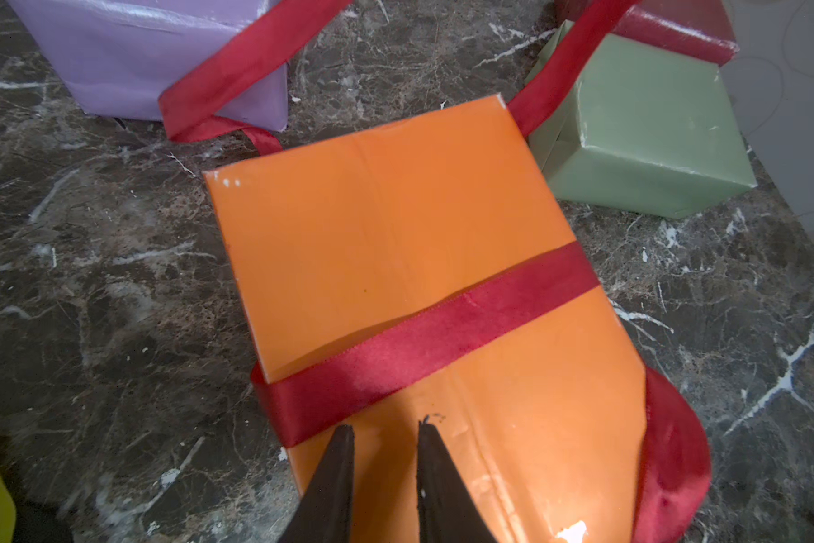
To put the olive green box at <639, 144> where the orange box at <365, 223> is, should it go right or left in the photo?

left

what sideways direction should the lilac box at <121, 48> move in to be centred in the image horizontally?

right

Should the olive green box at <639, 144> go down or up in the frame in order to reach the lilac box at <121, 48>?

up

